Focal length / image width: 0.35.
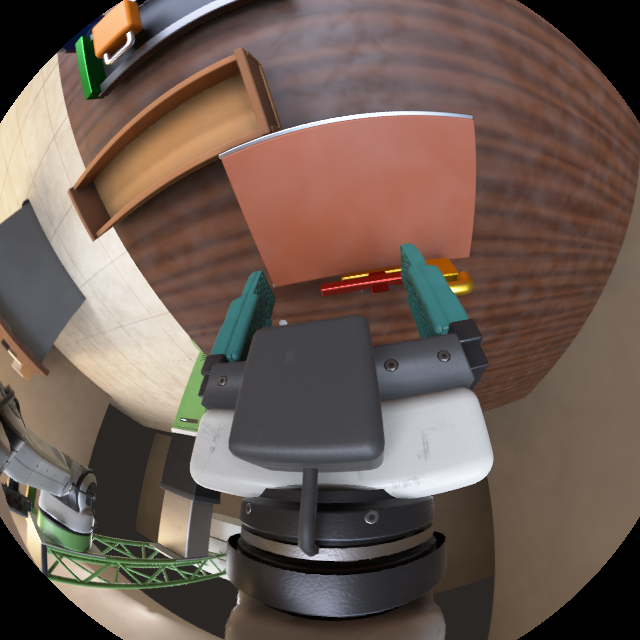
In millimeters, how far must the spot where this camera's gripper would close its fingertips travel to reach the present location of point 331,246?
55

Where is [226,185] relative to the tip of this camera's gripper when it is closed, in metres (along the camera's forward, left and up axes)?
(0.055, 0.115, 0.119)

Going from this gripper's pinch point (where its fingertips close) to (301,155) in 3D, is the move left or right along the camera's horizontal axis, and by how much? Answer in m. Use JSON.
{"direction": "left", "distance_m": 0.023}

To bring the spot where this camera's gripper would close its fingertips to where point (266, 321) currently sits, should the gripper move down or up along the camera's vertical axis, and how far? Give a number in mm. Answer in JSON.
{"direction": "down", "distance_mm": 34}

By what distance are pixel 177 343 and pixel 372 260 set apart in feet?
6.93

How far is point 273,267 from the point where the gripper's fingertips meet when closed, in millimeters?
84

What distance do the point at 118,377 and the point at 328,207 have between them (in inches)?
167.34

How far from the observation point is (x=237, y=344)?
0.349 feet

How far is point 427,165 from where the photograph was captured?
5.41 inches

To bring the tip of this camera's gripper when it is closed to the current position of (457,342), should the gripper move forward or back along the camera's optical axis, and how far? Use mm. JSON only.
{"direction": "back", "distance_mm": 89}

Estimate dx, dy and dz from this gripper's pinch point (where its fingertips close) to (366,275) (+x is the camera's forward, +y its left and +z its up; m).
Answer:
(0.056, -0.035, 0.009)

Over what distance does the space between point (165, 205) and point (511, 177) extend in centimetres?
44.4

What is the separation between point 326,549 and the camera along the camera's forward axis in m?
0.03

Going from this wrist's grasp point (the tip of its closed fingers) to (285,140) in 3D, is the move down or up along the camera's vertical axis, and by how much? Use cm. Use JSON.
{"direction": "up", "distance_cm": 10.1}

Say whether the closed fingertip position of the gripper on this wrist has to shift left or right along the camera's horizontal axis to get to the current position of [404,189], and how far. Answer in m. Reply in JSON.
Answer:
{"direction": "right", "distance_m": 0.060}

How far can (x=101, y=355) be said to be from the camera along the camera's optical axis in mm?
2161

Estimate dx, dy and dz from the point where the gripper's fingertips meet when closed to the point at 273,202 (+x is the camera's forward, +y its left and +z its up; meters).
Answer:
(0.014, 0.048, 0.065)

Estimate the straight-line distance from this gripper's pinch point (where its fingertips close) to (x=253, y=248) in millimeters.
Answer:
160

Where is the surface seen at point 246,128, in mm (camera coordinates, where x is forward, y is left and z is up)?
(157, 72, 187)

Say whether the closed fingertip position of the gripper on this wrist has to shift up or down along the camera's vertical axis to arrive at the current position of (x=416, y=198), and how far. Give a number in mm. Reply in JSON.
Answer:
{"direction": "up", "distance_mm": 69}
